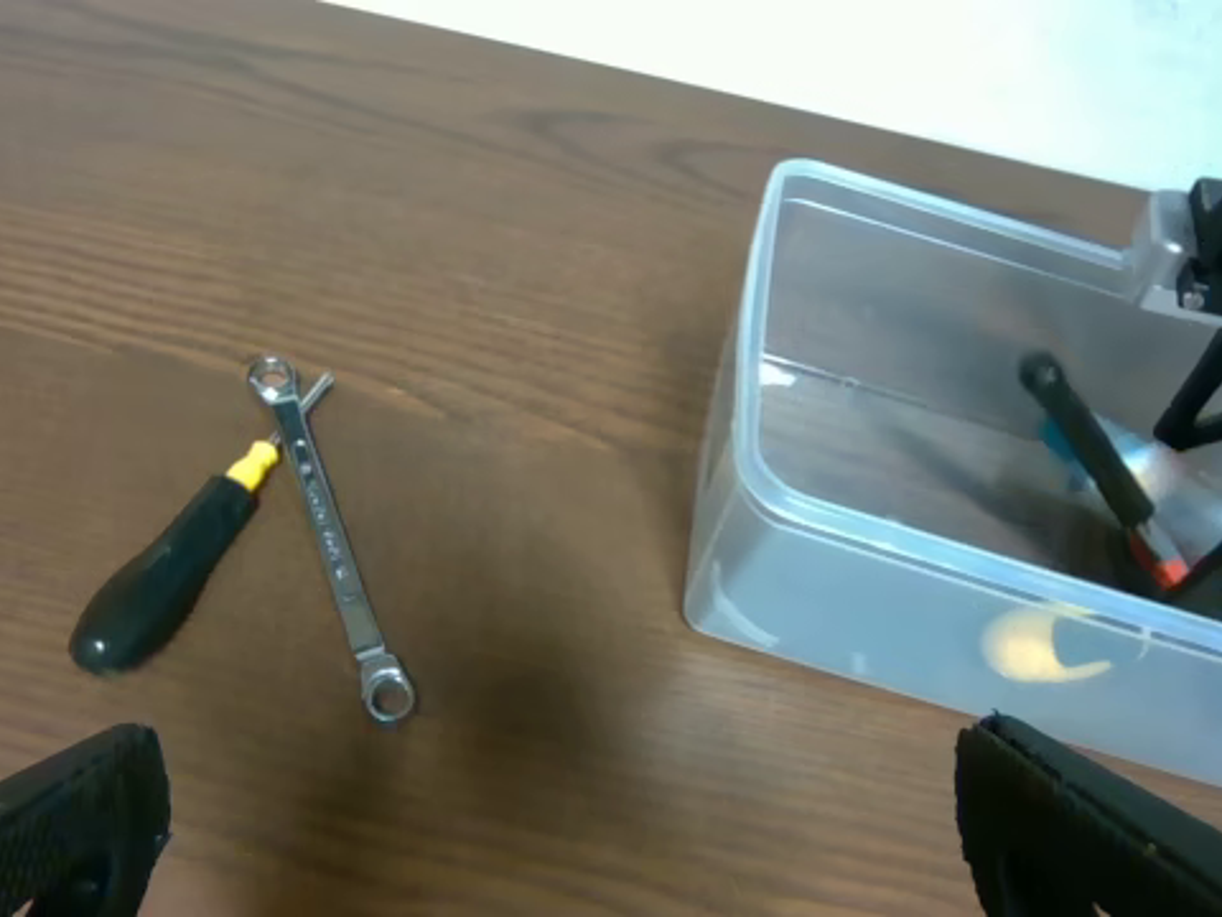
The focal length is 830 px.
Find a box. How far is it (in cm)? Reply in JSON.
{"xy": [902, 536], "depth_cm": 22.9}
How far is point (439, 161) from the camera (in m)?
0.471
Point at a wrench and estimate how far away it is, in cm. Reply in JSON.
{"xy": [388, 689], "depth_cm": 27.4}
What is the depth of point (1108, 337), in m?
0.371
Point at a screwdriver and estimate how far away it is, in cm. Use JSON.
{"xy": [138, 610], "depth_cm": 26.0}
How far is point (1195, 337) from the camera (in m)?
0.361
